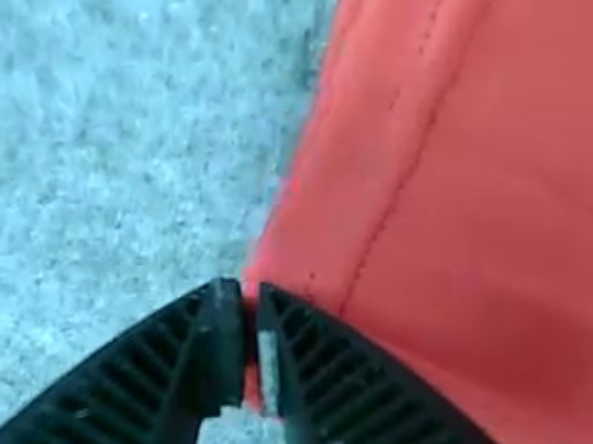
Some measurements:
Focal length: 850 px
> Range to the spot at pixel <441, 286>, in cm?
It's 14.2 cm away.
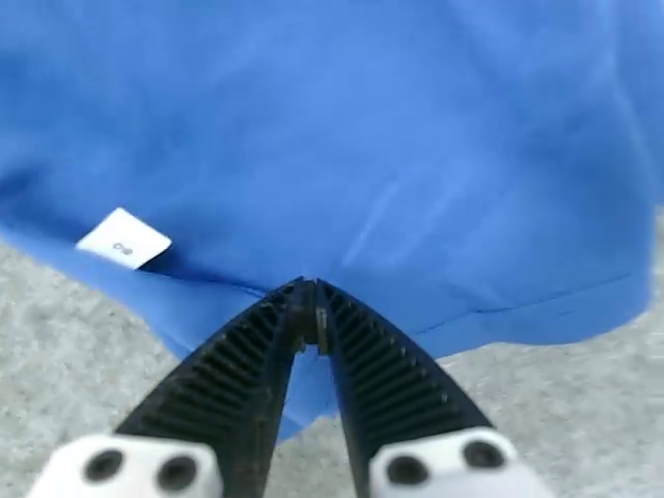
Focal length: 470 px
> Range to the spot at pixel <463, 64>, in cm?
It's 13.1 cm away.
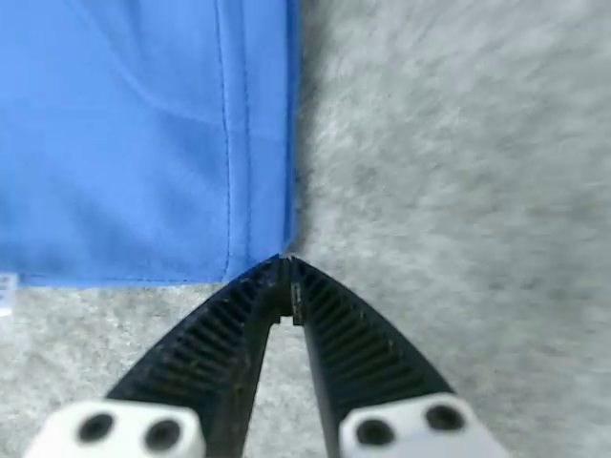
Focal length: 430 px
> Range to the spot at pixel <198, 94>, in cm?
It's 12.3 cm away.
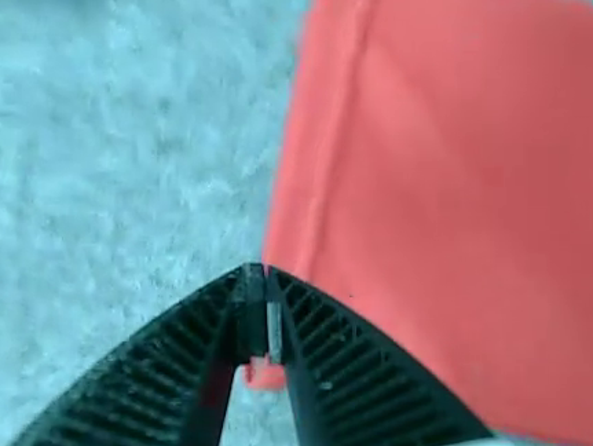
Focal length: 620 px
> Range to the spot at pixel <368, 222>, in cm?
It's 20.6 cm away.
